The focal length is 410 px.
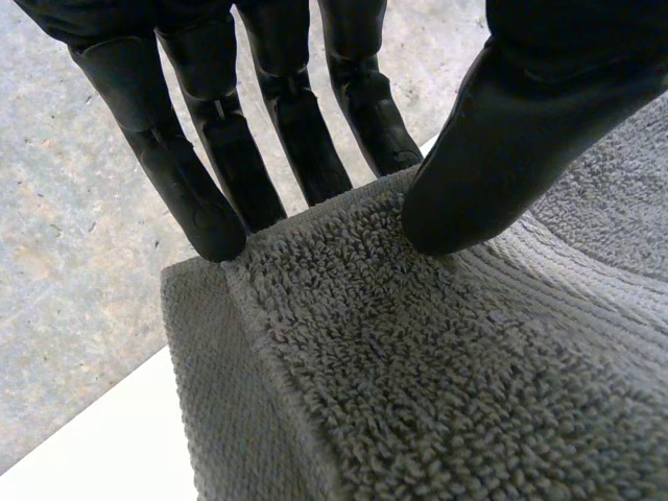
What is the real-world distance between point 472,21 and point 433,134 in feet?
0.68

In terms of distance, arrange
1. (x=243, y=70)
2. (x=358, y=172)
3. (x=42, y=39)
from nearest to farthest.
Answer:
(x=42, y=39), (x=243, y=70), (x=358, y=172)

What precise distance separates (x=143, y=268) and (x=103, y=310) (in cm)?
5.9

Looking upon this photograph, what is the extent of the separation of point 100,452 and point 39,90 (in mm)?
345

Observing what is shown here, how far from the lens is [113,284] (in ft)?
1.44

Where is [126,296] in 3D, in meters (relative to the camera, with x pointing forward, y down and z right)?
(0.445, 0.047, -0.228)

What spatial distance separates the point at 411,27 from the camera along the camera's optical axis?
60.8 centimetres

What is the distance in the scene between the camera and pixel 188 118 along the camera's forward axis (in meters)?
0.47

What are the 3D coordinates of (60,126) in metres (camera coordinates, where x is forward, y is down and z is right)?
(0.409, -0.128, -0.277)

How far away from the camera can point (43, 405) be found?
0.41m

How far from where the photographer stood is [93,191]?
42.6cm

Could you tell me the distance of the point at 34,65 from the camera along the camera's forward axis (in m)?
0.40

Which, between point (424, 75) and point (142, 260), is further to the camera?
point (424, 75)

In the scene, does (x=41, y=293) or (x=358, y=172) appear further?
(x=358, y=172)

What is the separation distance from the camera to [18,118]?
1.290ft

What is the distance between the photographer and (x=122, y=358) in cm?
44.6

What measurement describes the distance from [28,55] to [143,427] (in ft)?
1.21
